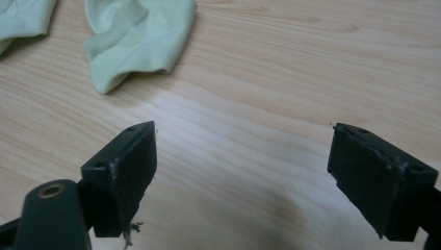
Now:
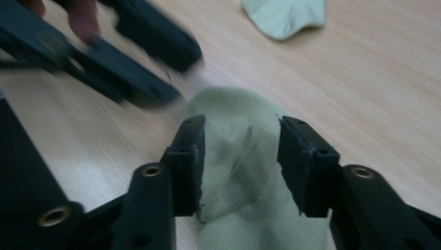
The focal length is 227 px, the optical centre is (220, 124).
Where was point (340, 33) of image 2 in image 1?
[65, 36]
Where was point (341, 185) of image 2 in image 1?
on the gripper
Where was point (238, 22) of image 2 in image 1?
out of view
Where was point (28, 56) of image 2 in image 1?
moved
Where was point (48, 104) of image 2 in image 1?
out of view
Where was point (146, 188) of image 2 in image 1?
on the gripper
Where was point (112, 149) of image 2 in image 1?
out of view
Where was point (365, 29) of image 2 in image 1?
[92, 25]
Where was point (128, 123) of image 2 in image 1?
out of view
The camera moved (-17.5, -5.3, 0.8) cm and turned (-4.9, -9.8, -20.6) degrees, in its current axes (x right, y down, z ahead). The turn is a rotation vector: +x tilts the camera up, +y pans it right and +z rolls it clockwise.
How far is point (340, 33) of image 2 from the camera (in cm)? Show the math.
In image 1: (65, 36)
Lens distortion: small
With the camera's turn undone = (65, 36) rotated by (4.9, 9.8, 20.6) degrees = (151, -19)
Parallax in x = 151 - 340 = -189 px
Pixels from centre = 151 - 220 = -69 px
Depth = (focal length × move right - pixels from centre × move ahead) / parallax = (227 × (-17.5) - (-69) × 0.8) / (-189) = (-3972.5 - (-55.2)) / (-189) = -3917.3 / (-189) = 20.7 cm
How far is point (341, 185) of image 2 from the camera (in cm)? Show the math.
In image 1: it moves with the camera, so can't triangulate
Depth ≈ 6.5 cm
